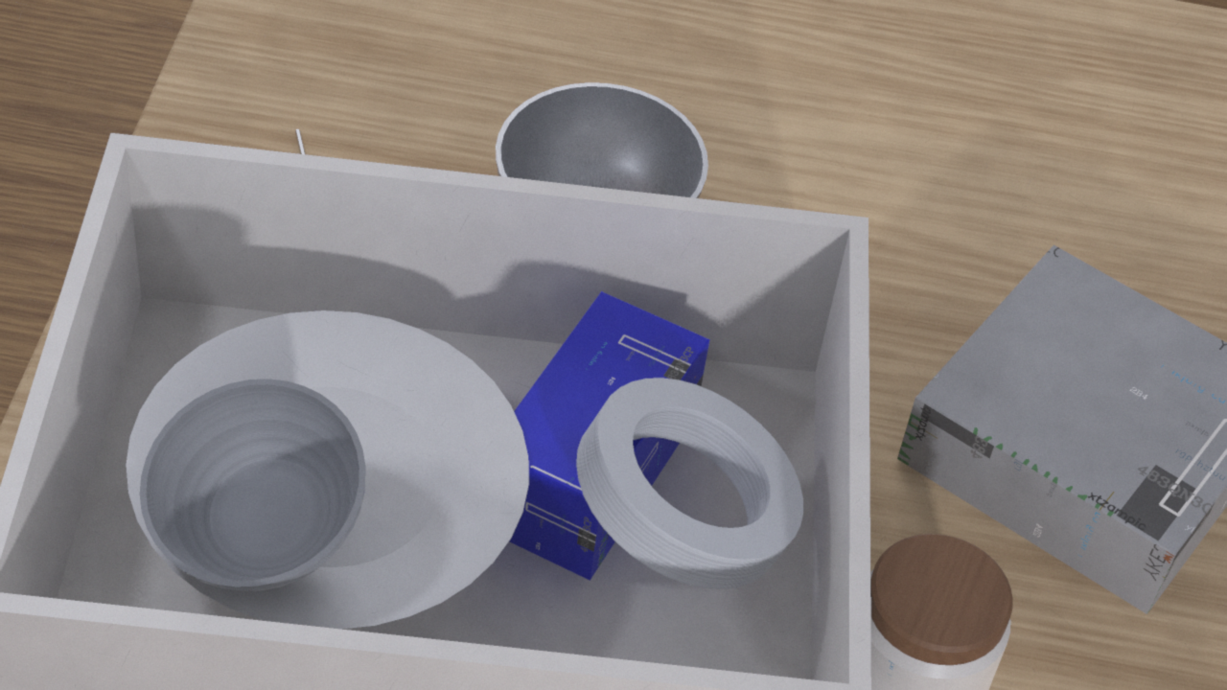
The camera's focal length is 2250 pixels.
> Can you estimate how far the box at pixel (1083, 426) is from the jar at pixel (937, 615), in meters? Round it.
approximately 0.19 metres
> Please report the distance between the lens and point (99, 49). In meters, please. Round it.
approximately 2.41 metres
> How far is the box at pixel (1083, 426) from where the picture was taken, in meters? Round it.
approximately 1.19 metres
> What depth would a depth sensor at the camera report for point (327, 237), in meters? Round it.
approximately 1.21 metres
> What's the length of the vector from the bowl at pixel (253, 484) to point (89, 566), in meters? Round it.
approximately 0.12 metres
> what depth is the bowl at pixel (253, 484) at
In meters, please. Round it.
approximately 1.08 metres
> Less than 0.7 metres from the camera: is that where the jar at pixel (937, 615) is? True or false?
false
